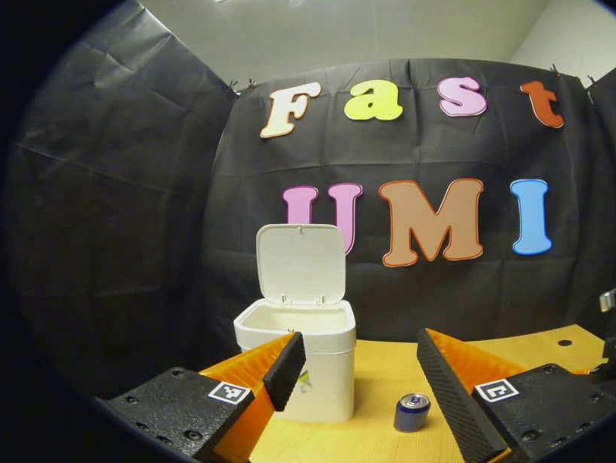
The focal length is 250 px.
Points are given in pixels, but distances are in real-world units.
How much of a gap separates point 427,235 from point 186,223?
921mm

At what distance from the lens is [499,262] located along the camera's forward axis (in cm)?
56.1

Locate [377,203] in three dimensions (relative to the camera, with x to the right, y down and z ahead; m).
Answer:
(0.220, -0.103, 0.732)

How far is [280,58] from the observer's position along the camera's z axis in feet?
4.463

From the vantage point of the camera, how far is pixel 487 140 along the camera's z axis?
565mm

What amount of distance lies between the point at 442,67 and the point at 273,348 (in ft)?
3.634

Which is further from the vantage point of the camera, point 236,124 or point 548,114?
point 236,124

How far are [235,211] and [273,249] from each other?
56.8 cm

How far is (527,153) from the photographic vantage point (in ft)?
1.609

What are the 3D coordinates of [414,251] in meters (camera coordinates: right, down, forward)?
(0.326, 0.074, 0.684)

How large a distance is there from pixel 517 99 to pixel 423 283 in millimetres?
852

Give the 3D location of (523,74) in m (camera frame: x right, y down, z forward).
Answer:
(0.792, -0.714, 0.433)

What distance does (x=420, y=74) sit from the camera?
68.0 centimetres

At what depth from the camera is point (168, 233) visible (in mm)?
831

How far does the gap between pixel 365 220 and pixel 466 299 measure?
449 mm

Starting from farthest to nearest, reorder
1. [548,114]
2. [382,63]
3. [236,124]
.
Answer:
[236,124]
[382,63]
[548,114]

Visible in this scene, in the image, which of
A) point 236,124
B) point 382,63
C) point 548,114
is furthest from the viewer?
point 236,124

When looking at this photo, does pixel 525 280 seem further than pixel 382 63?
No

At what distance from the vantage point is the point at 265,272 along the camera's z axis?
50.5 cm

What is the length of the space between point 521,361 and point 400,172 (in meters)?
0.798

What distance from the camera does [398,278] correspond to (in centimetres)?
71.3

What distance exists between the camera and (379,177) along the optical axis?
0.735 metres
